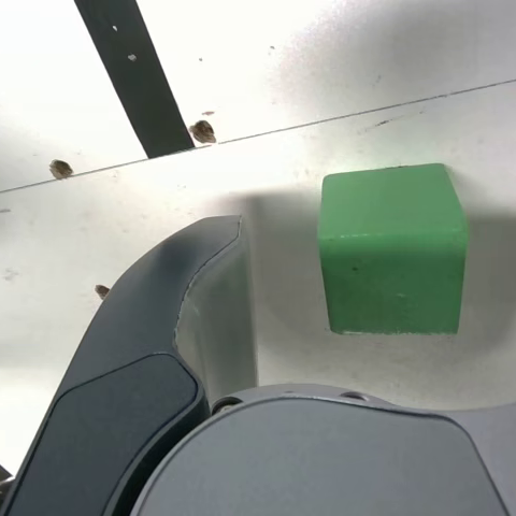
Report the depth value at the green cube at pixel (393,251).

~11.0 centimeters.

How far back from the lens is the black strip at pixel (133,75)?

~14.1 centimeters.

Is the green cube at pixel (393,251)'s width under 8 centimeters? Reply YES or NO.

YES.

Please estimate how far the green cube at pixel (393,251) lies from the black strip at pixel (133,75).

~10.2 centimeters.

